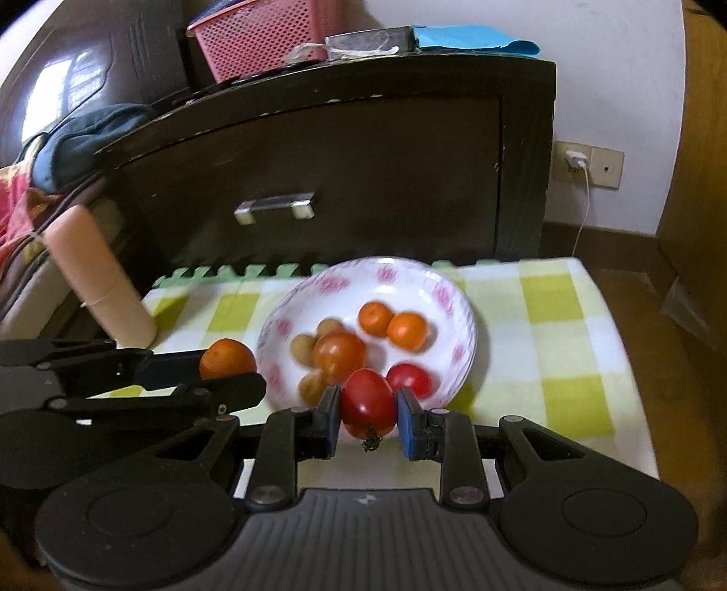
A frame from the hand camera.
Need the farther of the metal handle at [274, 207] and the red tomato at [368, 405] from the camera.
the metal handle
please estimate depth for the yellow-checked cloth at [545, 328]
about 271 millimeters
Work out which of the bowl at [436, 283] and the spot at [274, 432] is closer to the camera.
the spot at [274, 432]
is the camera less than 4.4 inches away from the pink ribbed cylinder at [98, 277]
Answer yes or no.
no
